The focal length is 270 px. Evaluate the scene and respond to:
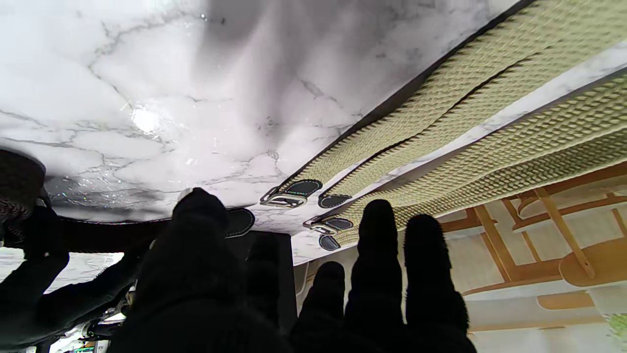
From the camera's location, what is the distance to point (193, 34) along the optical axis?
0.114 meters

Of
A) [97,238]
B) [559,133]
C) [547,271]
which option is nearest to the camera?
[559,133]

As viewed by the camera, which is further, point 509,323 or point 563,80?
point 509,323

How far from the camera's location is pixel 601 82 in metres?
0.167

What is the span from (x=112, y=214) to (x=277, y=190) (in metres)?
0.177

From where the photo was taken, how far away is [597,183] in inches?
16.41

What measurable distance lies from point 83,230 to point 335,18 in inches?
12.32

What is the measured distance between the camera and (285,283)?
15.05 inches

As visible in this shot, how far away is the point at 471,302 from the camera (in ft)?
1.568

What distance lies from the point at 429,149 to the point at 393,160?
2.9cm

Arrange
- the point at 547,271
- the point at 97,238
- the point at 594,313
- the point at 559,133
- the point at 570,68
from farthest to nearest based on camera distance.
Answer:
1. the point at 547,271
2. the point at 594,313
3. the point at 97,238
4. the point at 559,133
5. the point at 570,68

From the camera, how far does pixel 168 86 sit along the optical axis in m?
0.137

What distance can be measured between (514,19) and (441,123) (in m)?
0.069

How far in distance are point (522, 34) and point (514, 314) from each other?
480 millimetres

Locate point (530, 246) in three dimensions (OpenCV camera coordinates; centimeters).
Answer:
(37.9, 10.0, 45.0)

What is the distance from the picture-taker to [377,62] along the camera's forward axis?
0.453 ft

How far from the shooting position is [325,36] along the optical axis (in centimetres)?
12.1

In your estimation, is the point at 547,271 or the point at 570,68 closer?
the point at 570,68

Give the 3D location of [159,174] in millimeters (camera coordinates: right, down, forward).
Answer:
(-119, -11, 215)

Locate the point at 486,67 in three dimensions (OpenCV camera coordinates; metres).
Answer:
(0.096, -0.064, 0.142)

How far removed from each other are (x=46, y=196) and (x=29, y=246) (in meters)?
0.056

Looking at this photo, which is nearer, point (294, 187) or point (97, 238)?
point (294, 187)

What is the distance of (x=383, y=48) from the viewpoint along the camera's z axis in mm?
131
